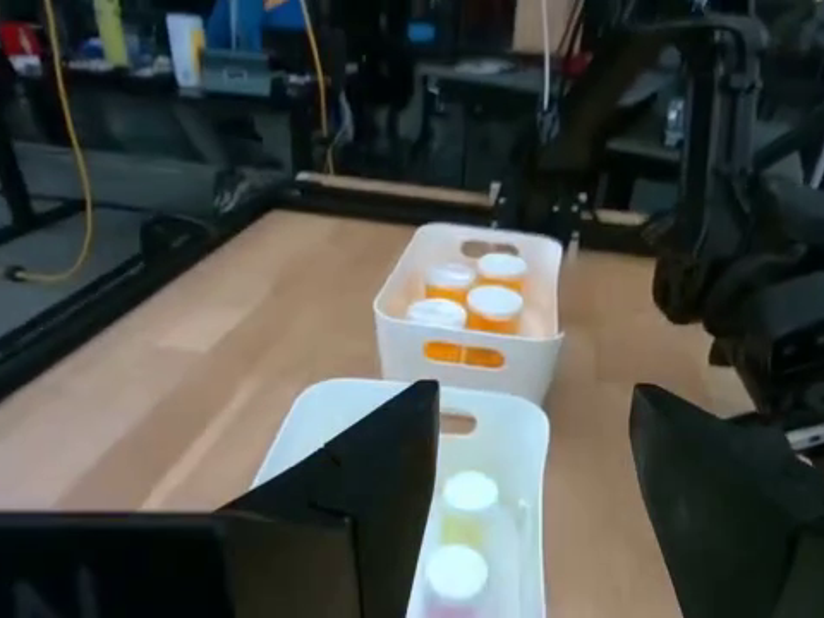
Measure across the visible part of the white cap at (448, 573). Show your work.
Actual span ≈ 3.0 cm
Endpoints: (426, 573), (488, 573)
Apparent span = 488 − 426 = 62 px
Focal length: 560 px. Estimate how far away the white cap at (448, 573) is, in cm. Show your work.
Depth = focal length × actual span / apparent span = 560 × 3.0 / 62 = 27.1 cm
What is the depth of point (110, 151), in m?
3.38
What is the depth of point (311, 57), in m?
2.22
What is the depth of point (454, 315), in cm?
41.8
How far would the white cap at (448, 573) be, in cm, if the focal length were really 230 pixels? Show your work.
Depth = focal length × actual span / apparent span = 230 × 3.0 / 62 = 11.1 cm
